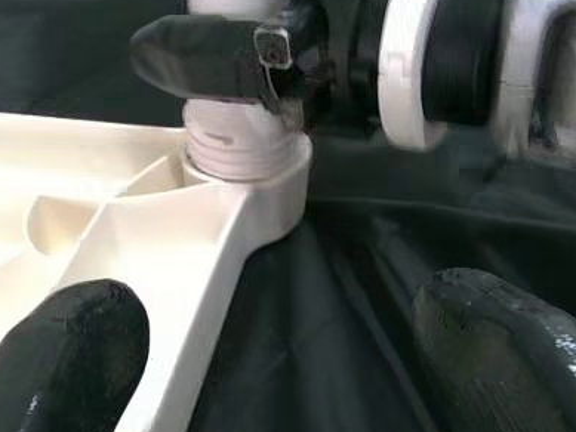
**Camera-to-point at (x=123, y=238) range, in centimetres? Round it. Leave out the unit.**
23

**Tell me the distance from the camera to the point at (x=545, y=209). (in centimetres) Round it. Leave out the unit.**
30

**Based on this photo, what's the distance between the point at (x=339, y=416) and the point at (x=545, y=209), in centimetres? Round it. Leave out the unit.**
15

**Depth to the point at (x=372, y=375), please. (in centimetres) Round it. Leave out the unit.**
23

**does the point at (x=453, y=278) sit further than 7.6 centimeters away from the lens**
yes

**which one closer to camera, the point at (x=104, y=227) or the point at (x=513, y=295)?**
point at (x=513, y=295)

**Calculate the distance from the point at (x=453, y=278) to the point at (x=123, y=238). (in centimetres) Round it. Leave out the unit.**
16

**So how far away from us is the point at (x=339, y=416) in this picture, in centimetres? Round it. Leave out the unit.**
22

